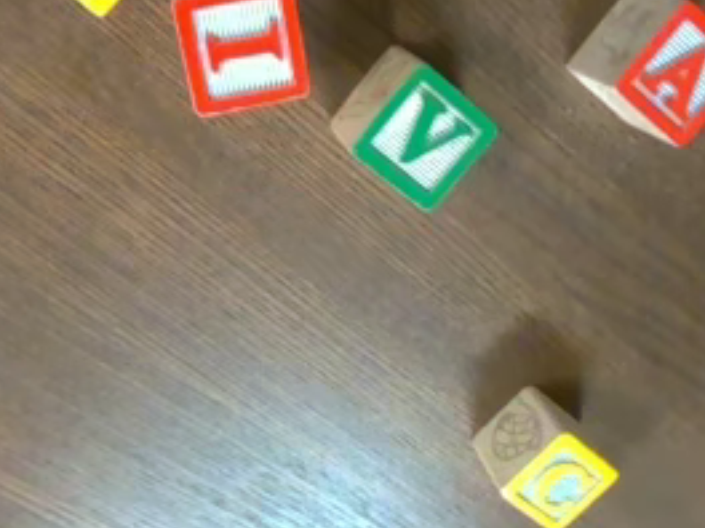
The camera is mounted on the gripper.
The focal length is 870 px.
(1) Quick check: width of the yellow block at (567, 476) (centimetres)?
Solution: 2.9 cm, roughly.
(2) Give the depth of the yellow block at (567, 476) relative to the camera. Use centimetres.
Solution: Maybe 28.1 cm.
